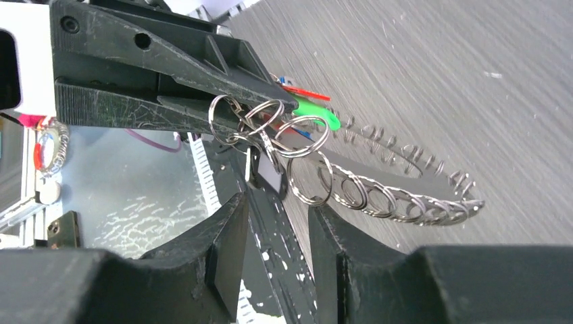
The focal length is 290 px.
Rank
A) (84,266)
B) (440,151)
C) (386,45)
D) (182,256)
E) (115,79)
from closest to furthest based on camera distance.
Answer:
(84,266), (182,256), (115,79), (440,151), (386,45)

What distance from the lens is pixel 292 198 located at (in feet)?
1.543

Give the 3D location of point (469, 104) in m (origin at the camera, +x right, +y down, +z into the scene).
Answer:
(0.275, -0.091, 0.428)

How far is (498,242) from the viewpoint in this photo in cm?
36.1

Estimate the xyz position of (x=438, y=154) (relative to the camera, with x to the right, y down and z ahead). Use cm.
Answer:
(22.4, -1.7, 41.9)

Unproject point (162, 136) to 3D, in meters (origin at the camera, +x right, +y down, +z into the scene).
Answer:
(-0.248, -0.060, 0.601)

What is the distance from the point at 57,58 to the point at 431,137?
1.439ft

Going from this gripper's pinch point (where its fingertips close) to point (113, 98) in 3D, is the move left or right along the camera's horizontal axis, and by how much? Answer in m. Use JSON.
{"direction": "left", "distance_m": 0.084}

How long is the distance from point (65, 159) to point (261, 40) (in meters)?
0.538

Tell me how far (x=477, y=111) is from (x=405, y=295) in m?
0.475

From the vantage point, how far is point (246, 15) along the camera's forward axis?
2.131 feet

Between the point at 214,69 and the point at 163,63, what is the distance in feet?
0.082

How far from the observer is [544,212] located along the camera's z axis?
356 mm

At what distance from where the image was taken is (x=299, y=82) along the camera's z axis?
21.37 inches

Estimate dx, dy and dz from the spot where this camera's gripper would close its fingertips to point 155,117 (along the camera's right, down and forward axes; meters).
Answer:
(-0.064, -0.044, 0.004)

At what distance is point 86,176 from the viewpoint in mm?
640

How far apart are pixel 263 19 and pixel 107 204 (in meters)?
0.510

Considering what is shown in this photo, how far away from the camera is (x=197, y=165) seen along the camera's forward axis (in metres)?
0.550

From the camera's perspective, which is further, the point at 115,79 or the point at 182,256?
the point at 115,79

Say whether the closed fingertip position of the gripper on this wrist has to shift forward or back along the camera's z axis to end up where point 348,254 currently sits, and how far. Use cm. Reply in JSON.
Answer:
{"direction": "back", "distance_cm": 7.8}

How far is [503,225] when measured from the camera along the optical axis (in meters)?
0.365

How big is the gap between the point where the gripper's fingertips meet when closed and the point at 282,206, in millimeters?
325

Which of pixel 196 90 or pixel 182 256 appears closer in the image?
pixel 182 256

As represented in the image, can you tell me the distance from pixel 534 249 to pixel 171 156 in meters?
0.600

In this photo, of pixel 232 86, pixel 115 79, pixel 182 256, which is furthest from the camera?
pixel 115 79

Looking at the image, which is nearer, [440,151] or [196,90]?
[196,90]

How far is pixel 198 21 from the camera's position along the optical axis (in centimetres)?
18.2
